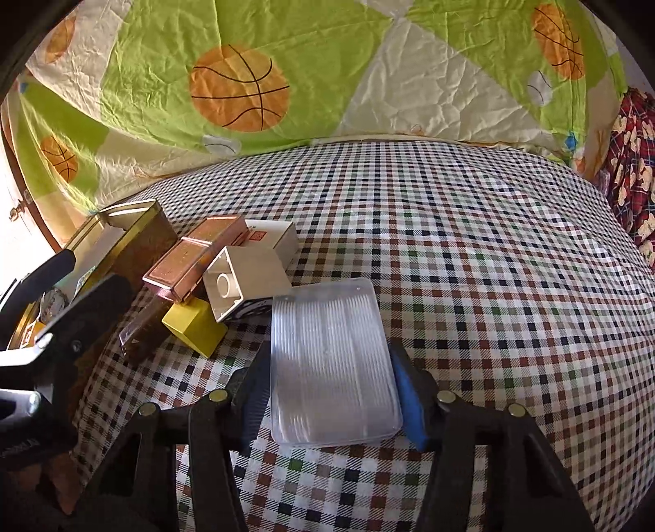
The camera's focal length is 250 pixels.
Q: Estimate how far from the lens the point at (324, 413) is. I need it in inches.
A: around 3.5 inches
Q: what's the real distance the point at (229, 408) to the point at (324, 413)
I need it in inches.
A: around 1.5 inches
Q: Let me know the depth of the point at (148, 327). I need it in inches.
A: around 5.4 inches
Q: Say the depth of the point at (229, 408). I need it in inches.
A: around 2.7 inches
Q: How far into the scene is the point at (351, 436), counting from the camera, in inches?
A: around 3.3 inches
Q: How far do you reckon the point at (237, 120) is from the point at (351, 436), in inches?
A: around 15.9 inches
